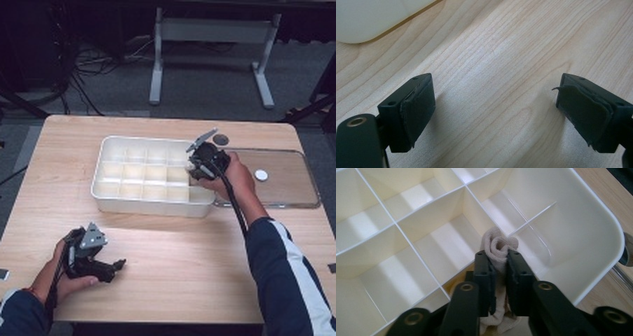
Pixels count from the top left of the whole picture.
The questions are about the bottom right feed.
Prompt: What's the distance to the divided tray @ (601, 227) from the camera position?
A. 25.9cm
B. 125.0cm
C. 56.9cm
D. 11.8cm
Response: D

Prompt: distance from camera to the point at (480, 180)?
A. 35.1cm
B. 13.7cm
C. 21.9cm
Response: B

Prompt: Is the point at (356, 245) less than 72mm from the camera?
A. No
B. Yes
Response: A

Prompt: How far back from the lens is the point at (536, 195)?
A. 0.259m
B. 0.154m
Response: B

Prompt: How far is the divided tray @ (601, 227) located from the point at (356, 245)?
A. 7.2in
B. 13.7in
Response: A

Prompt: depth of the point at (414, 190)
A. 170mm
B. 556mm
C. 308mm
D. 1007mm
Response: A

